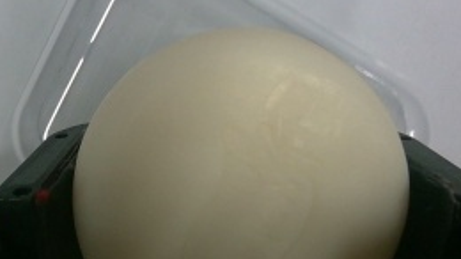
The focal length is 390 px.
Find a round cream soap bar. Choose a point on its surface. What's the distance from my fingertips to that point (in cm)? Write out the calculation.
Where the fingertips would meet: pixel (224, 164), depth ≈ 11.4 cm
Round cream soap bar: pixel (242, 178), depth ≈ 6.9 cm
Forward = object depth - fingertip depth = 6.9 - 11.4 = -4.5 cm
Right of the fingertips ≈ -0.1 cm
Down from the fingertips ≈ 0.0 cm
Distance = √(forward² + right² + down²) = √((-4.5)² + (-0.1)² + 0.0²) = 4.5 cm
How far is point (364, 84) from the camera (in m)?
0.075
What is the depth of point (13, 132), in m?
0.158
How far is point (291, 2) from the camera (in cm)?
14.3
